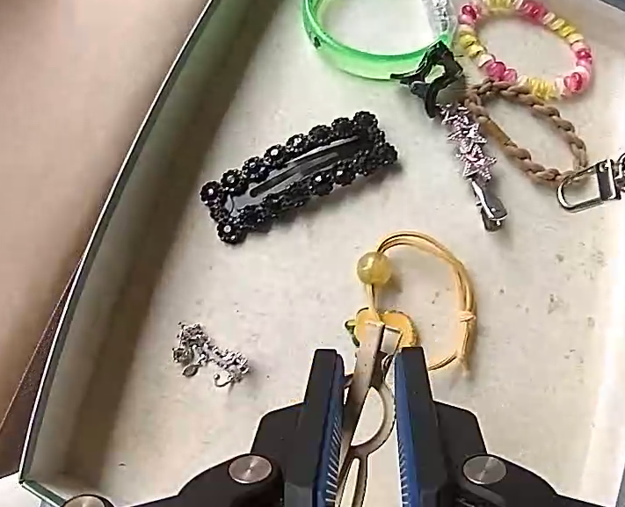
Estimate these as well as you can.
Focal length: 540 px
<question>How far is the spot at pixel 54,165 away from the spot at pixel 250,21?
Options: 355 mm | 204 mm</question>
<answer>204 mm</answer>
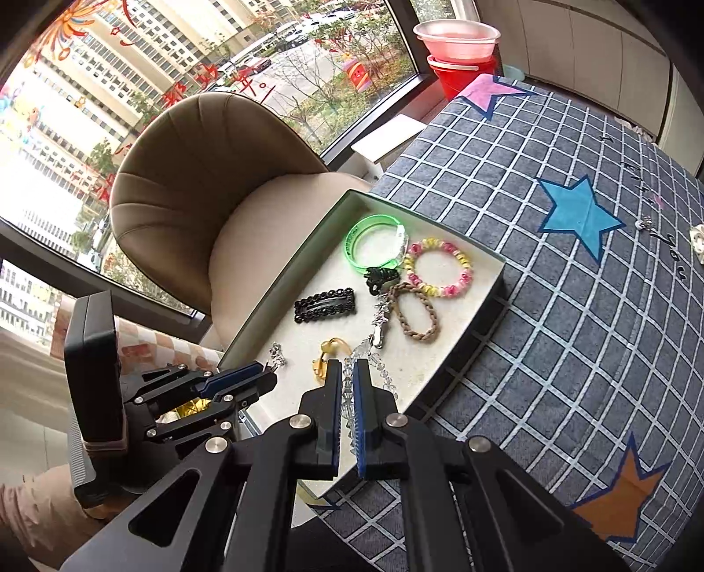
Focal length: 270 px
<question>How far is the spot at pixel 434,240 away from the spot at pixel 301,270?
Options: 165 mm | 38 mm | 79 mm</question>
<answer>165 mm</answer>
